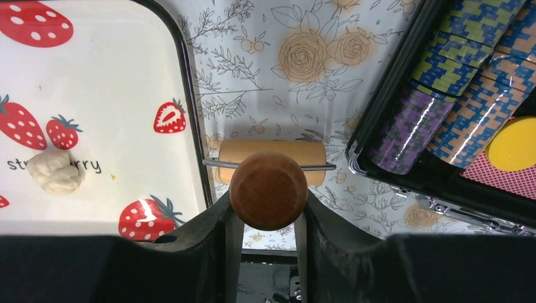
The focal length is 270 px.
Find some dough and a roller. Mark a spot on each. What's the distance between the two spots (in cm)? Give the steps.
Dough: pixel (52, 172), depth ~ 27.2 cm
Roller: pixel (306, 153), depth ~ 24.5 cm
Offset in the image plane ~ 25.2 cm
Depth offset = 27.2 - 24.5 = 2.7 cm
Distance = sqrt(offset in the image plane**2 + depth offset**2) = sqrt(25.2**2 + 2.7**2) = 25.3 cm
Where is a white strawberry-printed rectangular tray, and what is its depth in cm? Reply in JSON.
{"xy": [95, 100], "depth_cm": 25.9}
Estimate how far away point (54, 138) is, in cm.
28.3
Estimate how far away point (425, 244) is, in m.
0.039
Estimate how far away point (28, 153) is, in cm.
29.5
